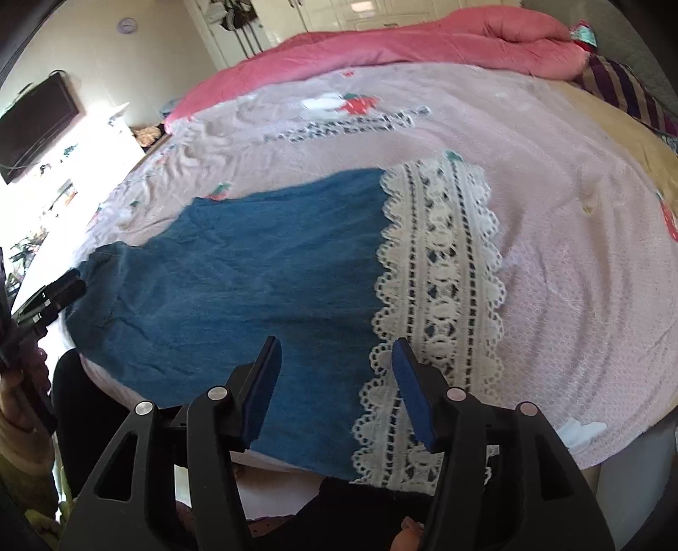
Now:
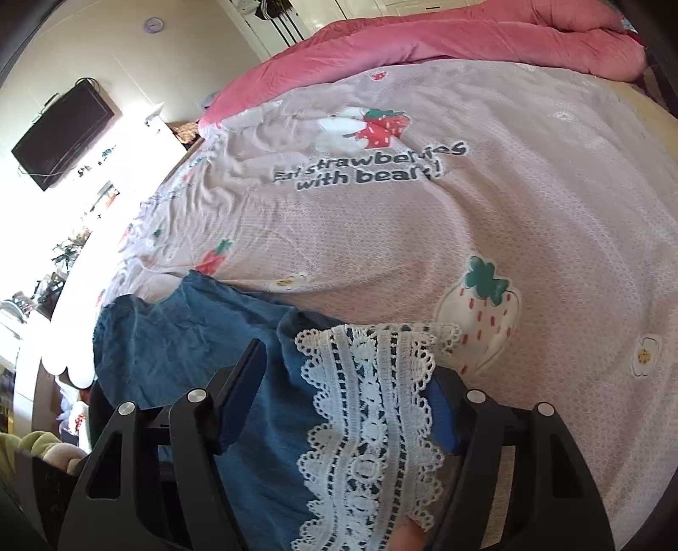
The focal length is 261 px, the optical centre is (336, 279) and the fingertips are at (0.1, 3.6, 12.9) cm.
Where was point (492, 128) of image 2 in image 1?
[447, 100]
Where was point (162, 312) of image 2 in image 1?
[159, 238]
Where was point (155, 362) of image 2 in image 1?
[150, 281]
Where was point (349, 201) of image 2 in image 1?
[342, 142]
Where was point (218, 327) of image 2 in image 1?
[234, 224]
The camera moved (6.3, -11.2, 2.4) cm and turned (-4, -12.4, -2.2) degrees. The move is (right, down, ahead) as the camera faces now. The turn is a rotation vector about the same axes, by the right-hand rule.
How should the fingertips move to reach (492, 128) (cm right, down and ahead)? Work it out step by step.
In image 1: (447, 100)
Lens distortion: too large to triangulate
Estimated depth: about 20.6 cm
Right of the camera: about 16.6 cm
Down from the camera: about -16.1 cm
Offset = (right, down, depth) - fingertips = (16.6, -16.1, 20.6) - (0.1, 3.6, 12.9) = (16.5, -19.7, 7.7) cm
Would closing now pinch that exact spot? no
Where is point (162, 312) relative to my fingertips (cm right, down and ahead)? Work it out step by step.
In image 1: (159, 238)
Lens distortion: too large to triangulate
Estimated depth: about 26.3 cm
Right of the camera: about -21.1 cm
Down from the camera: about 4.0 cm
Offset = (right, down, depth) - fingertips = (-21.1, 4.0, 26.3) - (0.1, 3.6, 12.9) = (-21.2, 0.4, 13.4) cm
Would closing now pinch that exact spot? no
